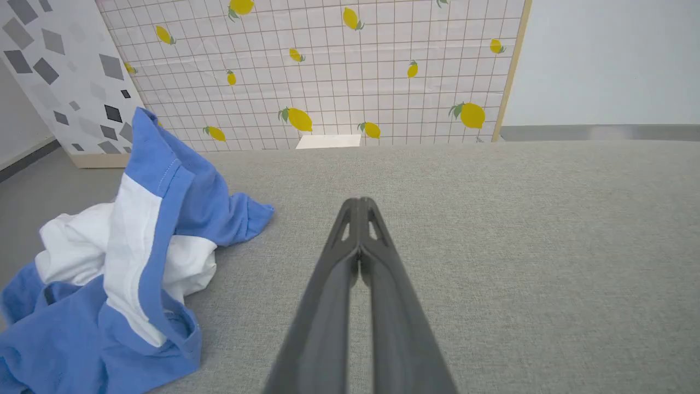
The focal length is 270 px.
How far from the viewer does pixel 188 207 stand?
0.23m

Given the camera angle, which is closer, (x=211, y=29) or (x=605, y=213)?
(x=605, y=213)

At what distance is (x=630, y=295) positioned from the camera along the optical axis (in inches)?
8.01

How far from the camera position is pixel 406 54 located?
2.628 ft

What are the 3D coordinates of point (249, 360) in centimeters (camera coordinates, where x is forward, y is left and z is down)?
(19.4, 7.4, 13.0)

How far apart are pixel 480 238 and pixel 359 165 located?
0.19 meters

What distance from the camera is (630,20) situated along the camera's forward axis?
0.83 metres

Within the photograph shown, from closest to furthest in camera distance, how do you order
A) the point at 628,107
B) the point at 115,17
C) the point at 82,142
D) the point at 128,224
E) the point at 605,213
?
the point at 128,224 < the point at 605,213 < the point at 115,17 < the point at 628,107 < the point at 82,142

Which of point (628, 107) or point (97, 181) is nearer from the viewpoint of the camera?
point (628, 107)

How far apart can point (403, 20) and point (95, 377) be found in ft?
2.94

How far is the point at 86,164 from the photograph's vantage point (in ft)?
3.91

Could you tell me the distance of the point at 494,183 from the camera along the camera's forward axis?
1.086ft

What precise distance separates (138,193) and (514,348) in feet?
1.02

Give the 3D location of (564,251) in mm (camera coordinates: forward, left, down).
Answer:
(242, -199, 61)

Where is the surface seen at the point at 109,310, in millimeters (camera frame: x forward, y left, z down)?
(193, 181, 94)

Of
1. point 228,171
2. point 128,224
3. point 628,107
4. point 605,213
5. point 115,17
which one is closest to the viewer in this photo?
point 128,224

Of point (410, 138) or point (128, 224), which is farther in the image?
point (410, 138)

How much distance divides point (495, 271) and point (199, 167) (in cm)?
29.2

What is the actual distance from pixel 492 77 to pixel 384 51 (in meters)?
0.34

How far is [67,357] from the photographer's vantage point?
0.19m

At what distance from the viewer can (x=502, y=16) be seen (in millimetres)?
718

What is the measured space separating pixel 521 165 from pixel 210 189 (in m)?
0.39

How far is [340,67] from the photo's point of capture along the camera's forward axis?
2.755 feet
